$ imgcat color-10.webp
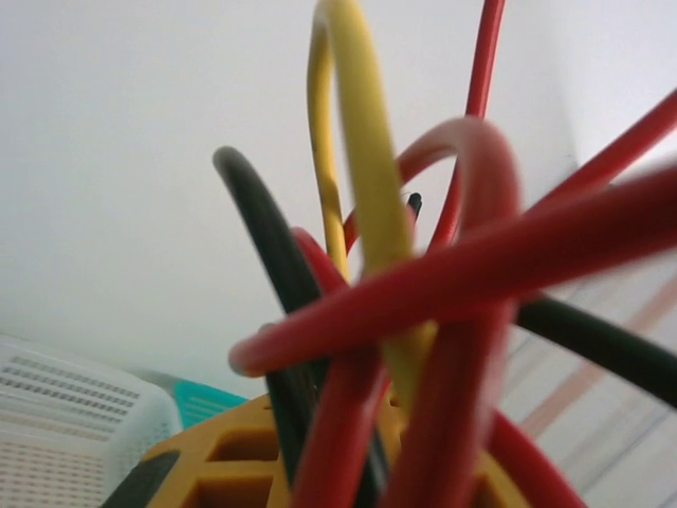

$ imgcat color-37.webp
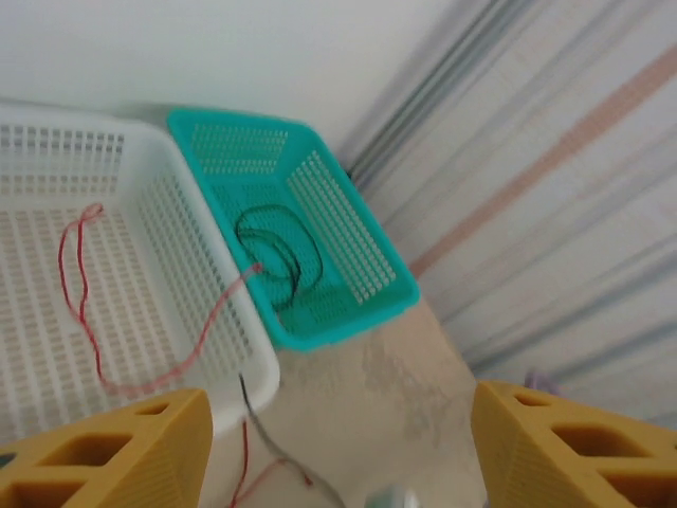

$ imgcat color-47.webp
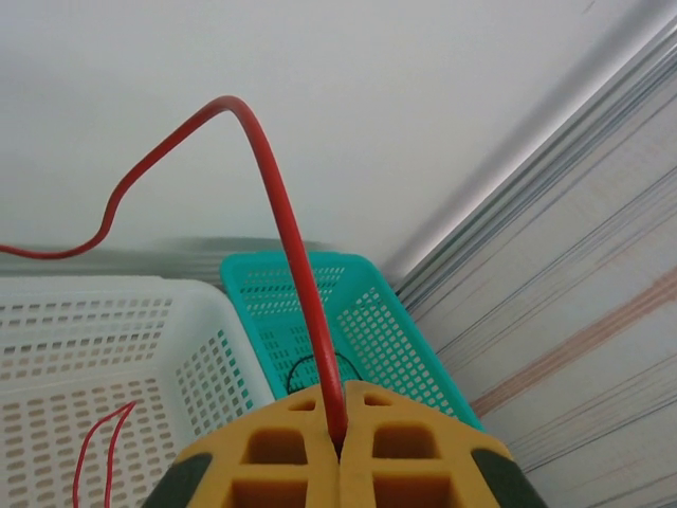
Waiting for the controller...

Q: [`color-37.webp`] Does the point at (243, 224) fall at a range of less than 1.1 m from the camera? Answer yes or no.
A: Yes
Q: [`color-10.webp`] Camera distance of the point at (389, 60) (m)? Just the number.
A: 0.600
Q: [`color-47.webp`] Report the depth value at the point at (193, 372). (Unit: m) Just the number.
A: 0.402
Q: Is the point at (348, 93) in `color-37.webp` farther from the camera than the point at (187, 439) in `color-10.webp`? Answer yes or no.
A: Yes
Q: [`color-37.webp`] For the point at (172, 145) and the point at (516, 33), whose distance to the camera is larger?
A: point at (516, 33)
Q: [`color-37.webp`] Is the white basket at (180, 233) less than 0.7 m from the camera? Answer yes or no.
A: Yes
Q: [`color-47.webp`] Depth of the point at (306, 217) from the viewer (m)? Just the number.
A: 0.574
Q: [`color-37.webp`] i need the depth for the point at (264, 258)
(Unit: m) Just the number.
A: 0.600
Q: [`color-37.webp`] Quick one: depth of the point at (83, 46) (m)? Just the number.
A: 0.467
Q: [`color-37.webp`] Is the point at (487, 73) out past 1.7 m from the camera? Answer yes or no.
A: No
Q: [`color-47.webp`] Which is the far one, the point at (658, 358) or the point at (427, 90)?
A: point at (658, 358)
